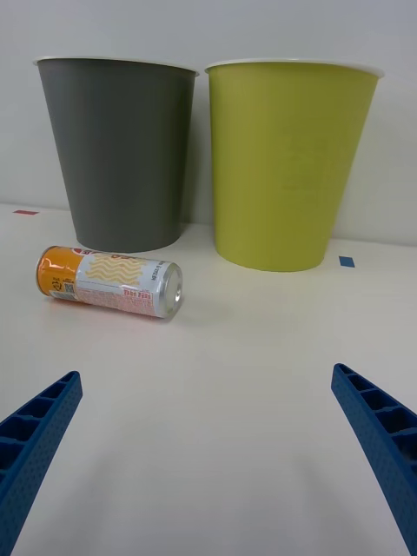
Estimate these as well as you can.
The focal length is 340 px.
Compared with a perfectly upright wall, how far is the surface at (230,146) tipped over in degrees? about 6 degrees
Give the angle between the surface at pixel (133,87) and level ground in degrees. about 82 degrees
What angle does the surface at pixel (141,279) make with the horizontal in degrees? about 47 degrees
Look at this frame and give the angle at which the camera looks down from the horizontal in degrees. about 26 degrees
